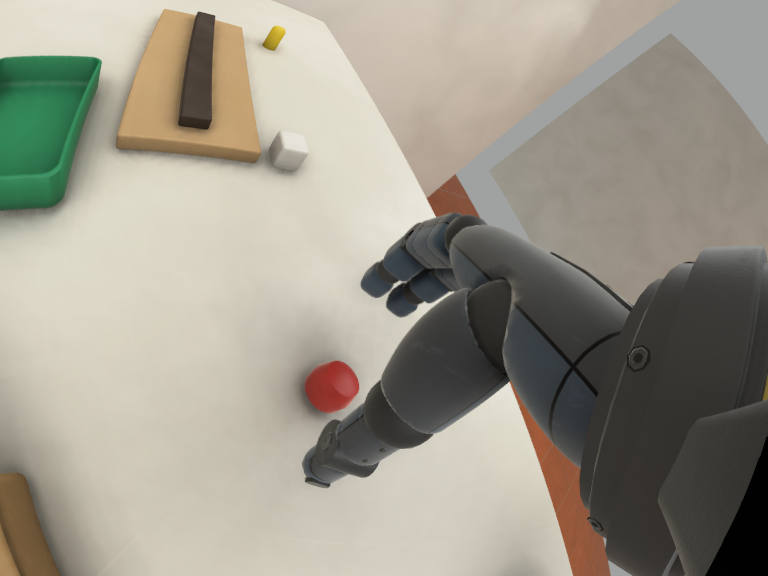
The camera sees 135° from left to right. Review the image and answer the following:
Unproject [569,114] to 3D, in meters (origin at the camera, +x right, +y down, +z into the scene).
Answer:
(2.066, -1.933, 2.859)

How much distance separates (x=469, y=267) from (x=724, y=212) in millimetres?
3675

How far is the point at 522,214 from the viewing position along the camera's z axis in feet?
11.198

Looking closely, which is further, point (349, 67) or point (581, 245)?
point (581, 245)

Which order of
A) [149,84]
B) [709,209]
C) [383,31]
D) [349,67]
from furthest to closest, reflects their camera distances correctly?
[709,209], [383,31], [349,67], [149,84]

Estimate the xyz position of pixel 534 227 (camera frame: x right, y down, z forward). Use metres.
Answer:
(1.677, -0.674, 3.322)

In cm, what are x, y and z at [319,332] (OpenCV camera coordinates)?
(-4.0, 2.7, 19.7)

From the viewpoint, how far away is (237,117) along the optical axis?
8.54 inches

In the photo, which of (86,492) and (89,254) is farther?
(89,254)

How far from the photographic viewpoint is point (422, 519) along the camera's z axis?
173mm

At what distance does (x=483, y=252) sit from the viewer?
8.7cm

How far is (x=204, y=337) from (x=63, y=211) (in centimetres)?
11.4

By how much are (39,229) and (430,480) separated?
0.931ft

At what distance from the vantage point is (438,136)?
1.267 metres

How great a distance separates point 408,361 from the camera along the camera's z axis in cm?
7.9

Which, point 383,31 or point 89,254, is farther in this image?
point 383,31

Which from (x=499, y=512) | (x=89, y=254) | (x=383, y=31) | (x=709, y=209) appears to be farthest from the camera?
(x=709, y=209)

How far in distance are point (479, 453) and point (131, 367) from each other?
24.8 cm

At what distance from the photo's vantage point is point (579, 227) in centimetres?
295.1

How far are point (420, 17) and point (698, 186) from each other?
3176 millimetres

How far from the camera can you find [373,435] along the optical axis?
0.088m

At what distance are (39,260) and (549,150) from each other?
3927mm

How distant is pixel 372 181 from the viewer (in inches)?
12.54
